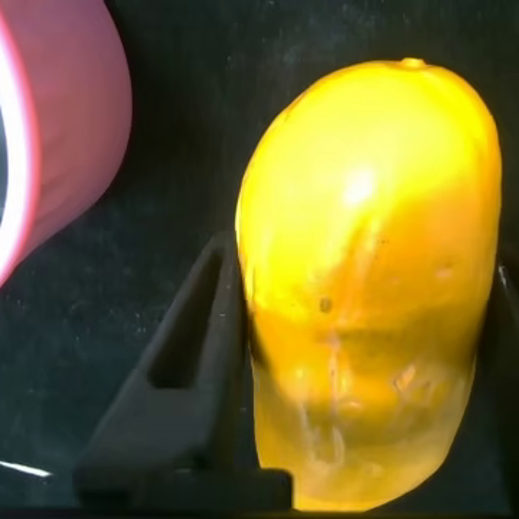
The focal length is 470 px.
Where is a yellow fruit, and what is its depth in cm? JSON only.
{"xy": [372, 199], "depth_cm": 8.6}
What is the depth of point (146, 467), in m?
0.072
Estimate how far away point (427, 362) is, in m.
0.102
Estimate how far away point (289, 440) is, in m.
0.114
